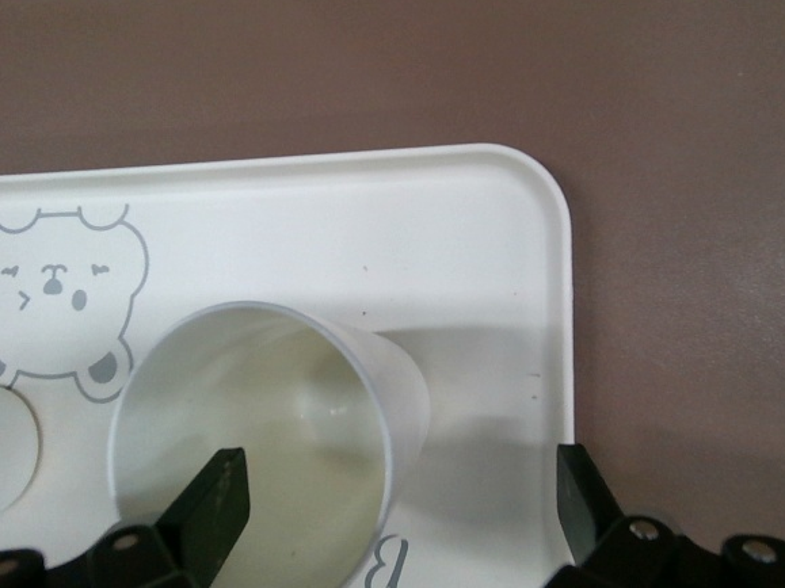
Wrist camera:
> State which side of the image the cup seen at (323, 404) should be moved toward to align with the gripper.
Right
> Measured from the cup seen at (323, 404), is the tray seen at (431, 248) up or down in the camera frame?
Up
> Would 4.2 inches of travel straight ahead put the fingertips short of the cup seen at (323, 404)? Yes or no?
No
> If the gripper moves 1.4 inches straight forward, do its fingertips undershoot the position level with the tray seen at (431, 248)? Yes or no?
Yes
